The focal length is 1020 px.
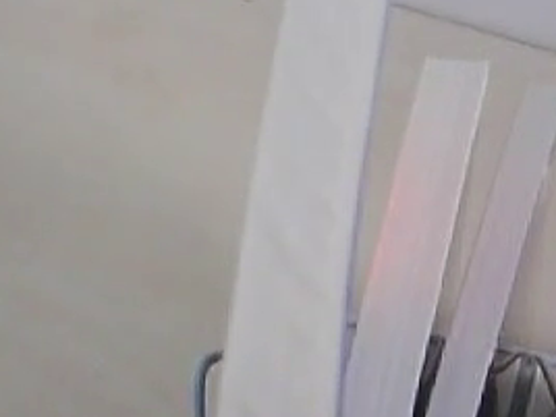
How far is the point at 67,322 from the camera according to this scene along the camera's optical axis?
0.486 metres

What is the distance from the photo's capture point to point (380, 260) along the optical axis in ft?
0.805

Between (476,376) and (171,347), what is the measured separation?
26.2cm

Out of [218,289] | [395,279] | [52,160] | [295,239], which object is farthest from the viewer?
[52,160]

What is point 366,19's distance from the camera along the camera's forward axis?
99 millimetres

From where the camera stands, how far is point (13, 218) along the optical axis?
1.705 feet

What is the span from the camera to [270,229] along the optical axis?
9.4 cm

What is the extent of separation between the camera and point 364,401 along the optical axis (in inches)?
8.83

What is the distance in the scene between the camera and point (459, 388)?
0.228m

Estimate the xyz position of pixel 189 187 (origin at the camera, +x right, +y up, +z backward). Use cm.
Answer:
(-4.5, 1.0, -51.7)

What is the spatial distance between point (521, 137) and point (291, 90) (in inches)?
7.06

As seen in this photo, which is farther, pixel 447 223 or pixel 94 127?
pixel 94 127

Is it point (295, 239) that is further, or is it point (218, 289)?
point (218, 289)

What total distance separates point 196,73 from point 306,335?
473 millimetres

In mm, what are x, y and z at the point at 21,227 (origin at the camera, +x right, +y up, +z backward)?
(-129, -10, -516)

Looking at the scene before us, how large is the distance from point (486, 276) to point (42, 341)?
29.1 centimetres

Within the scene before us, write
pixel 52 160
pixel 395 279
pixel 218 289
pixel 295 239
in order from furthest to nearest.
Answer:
1. pixel 52 160
2. pixel 218 289
3. pixel 395 279
4. pixel 295 239

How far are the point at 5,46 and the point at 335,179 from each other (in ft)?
1.698

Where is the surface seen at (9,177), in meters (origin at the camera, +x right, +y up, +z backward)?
(-0.139, 0.016, -0.533)

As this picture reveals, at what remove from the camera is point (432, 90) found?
274mm

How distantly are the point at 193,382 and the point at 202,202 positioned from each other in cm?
9.9

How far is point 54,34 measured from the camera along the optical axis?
0.580 metres
